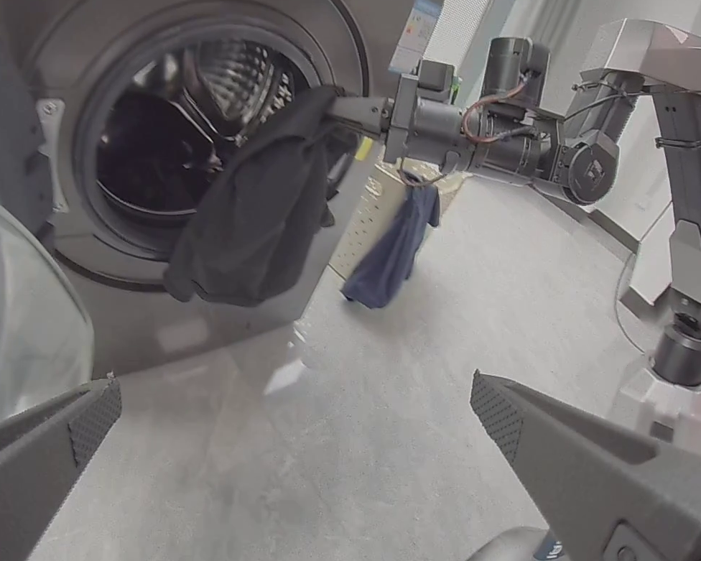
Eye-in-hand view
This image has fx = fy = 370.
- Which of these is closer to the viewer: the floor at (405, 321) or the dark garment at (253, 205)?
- the dark garment
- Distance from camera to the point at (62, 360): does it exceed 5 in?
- yes
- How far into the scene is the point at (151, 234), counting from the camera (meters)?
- 0.446 m
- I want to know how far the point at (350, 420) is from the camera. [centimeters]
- 76.4 cm
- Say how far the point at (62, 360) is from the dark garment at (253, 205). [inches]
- 8.7 in
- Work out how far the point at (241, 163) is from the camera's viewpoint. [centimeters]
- 34.4 cm
